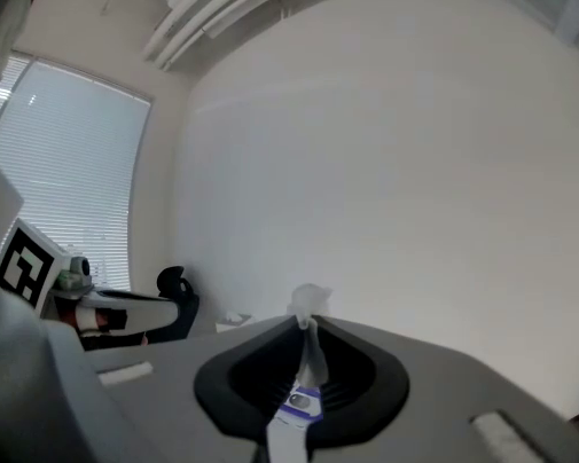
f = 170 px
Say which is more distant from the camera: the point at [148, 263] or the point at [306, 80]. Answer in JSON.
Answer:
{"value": "point at [148, 263]"}
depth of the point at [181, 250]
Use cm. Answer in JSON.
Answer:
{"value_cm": 100.8}
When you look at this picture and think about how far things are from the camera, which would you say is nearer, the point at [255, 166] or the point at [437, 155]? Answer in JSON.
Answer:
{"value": "point at [437, 155]"}
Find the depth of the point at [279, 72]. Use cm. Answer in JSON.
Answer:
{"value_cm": 69.2}
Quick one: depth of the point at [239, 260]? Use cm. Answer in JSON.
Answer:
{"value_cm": 73.7}
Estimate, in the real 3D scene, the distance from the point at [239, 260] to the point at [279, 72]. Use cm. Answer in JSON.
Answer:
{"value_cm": 93.4}
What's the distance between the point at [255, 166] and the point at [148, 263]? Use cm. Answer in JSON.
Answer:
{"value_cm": 97.5}
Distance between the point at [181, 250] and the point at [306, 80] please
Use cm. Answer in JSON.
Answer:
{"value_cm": 113.8}
